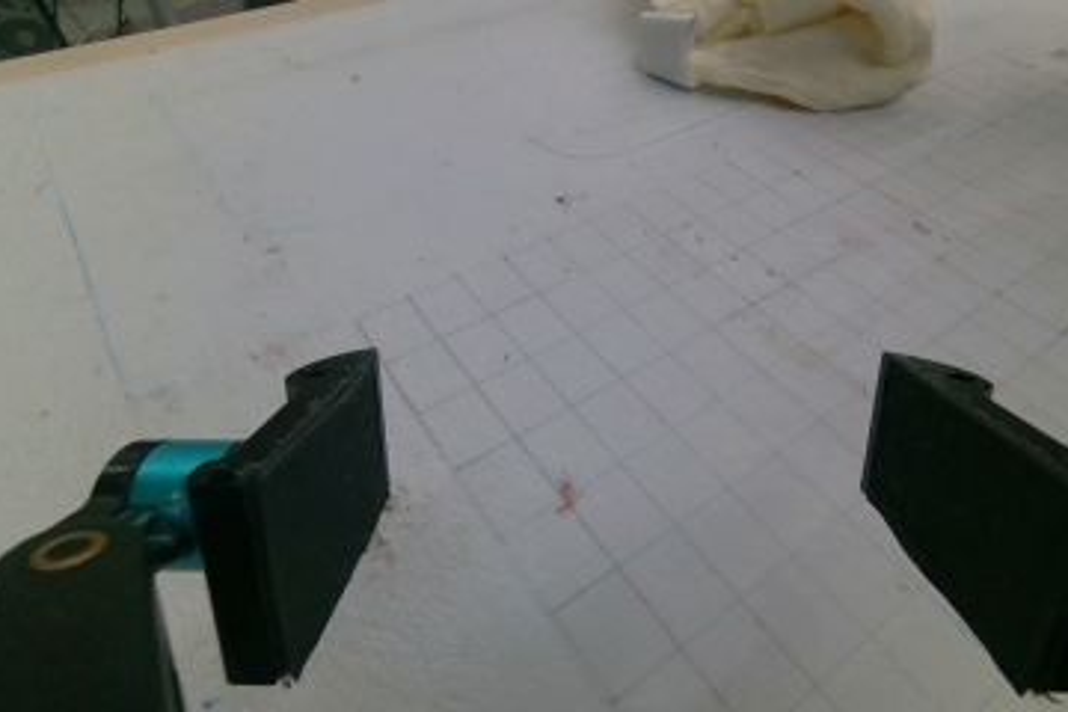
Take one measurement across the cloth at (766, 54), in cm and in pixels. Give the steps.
Real size ≈ 14.6 cm
Endpoints: (639, 54), (930, 54)
Apparent size = 930 - 639 = 291 px
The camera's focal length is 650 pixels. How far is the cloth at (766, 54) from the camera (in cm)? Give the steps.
Depth = focal length × real size / apparent size = 650 × 14.6 / 291 = 32.6 cm
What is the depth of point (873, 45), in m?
0.318
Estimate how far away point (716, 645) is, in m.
0.150
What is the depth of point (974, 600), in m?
0.079
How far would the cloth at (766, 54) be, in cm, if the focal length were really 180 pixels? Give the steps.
Depth = focal length × real size / apparent size = 180 × 14.6 / 291 = 9.0 cm
